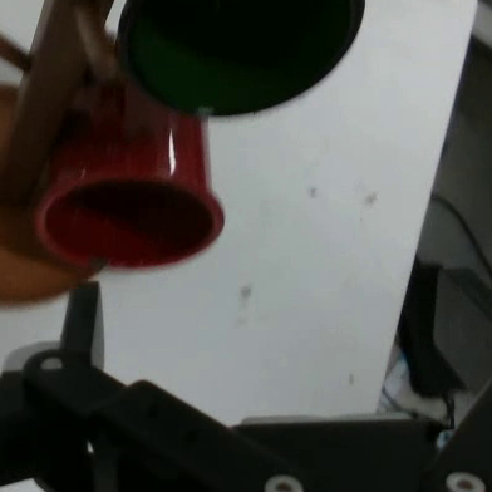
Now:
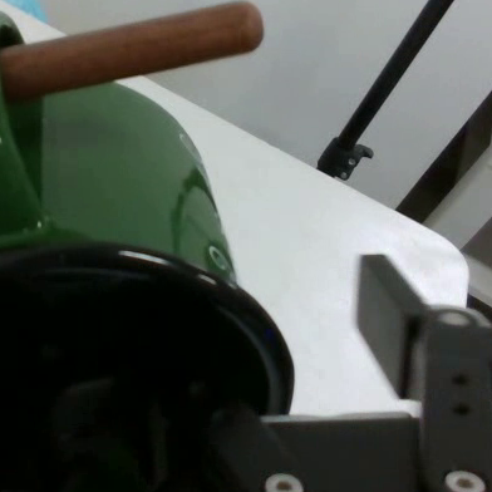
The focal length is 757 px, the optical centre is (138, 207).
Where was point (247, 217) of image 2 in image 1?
out of view
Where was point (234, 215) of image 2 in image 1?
out of view
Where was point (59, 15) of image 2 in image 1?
out of view
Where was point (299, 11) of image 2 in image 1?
out of view
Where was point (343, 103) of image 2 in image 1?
out of view
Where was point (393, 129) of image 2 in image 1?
out of view
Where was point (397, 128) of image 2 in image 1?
out of view
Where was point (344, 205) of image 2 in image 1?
out of view
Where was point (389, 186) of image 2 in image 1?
out of view
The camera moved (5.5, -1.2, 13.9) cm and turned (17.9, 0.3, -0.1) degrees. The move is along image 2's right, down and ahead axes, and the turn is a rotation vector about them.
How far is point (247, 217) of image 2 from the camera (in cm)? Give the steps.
Match in image 1: out of view, so can't triangulate
Depth by eye ≈ 53.5 cm
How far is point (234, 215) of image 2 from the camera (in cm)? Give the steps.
Match in image 1: out of view, so can't triangulate
Depth by eye ≈ 53.3 cm
